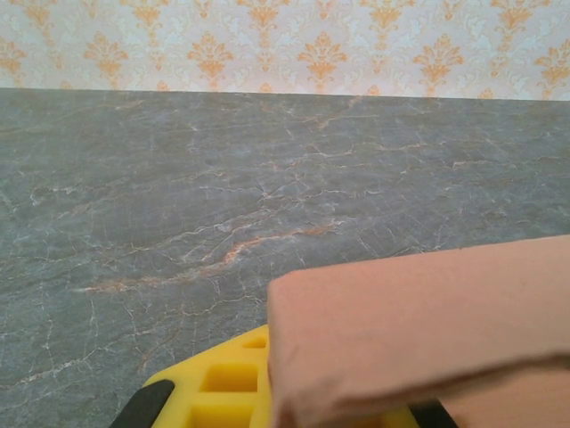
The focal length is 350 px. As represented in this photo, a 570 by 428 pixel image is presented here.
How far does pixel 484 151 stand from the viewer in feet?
1.090

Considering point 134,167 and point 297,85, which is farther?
point 297,85

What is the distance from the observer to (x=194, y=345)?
18.7cm

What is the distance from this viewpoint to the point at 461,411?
150 millimetres

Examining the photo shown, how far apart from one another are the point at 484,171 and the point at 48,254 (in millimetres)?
351

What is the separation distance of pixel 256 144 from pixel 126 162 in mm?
124

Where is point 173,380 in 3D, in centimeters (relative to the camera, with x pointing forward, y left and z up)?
(6.4, 2.0, -3.1)

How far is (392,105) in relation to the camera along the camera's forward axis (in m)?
0.411

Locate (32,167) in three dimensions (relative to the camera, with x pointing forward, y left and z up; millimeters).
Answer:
(323, 231, 44)

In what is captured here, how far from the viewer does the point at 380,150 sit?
335mm

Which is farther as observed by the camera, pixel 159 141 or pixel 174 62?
pixel 174 62

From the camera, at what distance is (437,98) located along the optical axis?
428 millimetres

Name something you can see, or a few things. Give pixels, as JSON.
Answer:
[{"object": "paper box", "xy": [419, 321]}]

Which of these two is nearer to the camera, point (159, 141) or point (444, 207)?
point (444, 207)

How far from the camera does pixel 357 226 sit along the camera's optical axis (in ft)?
0.836

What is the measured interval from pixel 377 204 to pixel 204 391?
230mm

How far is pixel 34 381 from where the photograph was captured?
17.3 cm

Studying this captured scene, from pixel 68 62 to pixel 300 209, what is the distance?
0.414 metres
